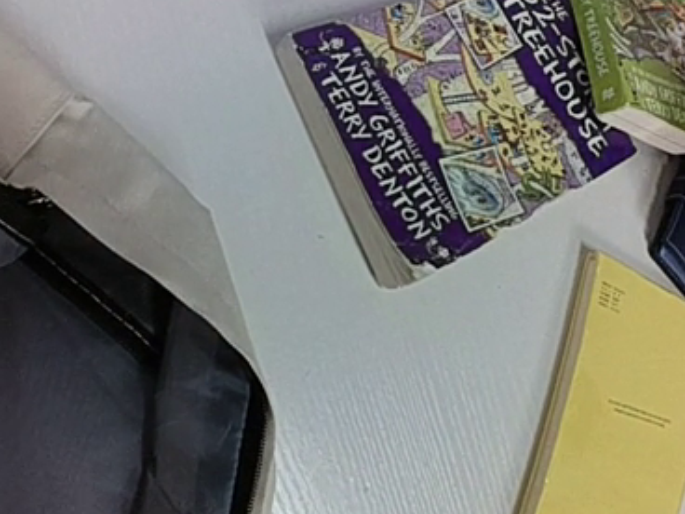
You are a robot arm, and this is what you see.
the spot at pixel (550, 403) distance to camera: 0.355 meters
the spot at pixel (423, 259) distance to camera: 0.283 meters
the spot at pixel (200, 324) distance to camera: 0.245 meters
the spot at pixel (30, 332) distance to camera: 0.230 meters
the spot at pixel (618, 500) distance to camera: 0.357 meters
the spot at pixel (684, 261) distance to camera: 0.396 meters
